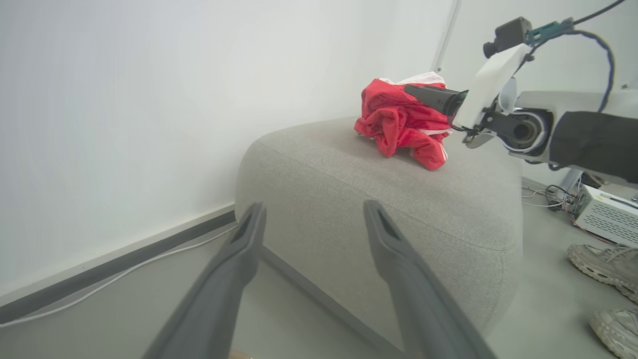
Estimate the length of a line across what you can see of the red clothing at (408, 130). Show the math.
Real span ~ 19.7 cm
Endpoints: (363, 90), (444, 161)
Span in the image = sqrt((444 - 363)**2 + (161 - 90)**2) = 108 px
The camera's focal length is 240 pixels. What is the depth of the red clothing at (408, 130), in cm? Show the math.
Distance = focal length * real span / span in the image = 240 * 19.7 / 108 = 43.8 cm
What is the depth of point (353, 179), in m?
0.414
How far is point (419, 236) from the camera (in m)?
0.344
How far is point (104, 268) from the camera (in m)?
0.523
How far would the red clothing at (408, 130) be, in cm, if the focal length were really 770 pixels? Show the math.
Distance = focal length * real span / span in the image = 770 * 19.7 / 108 = 140.5 cm
